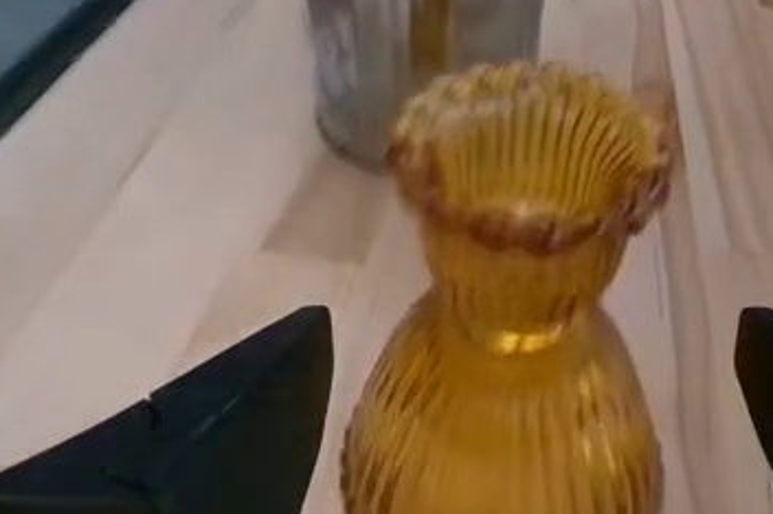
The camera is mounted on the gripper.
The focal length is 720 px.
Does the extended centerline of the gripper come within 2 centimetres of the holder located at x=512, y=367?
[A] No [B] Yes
B

